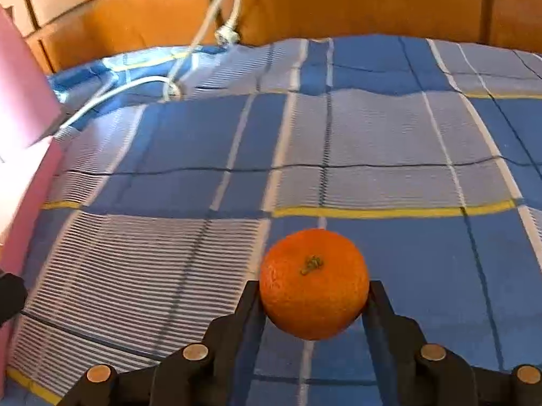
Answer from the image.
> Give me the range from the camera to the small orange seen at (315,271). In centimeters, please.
10.1 cm
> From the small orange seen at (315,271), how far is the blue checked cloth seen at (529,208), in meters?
0.172 m
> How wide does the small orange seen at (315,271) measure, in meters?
0.036 m
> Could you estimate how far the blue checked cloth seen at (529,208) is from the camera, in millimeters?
190 mm
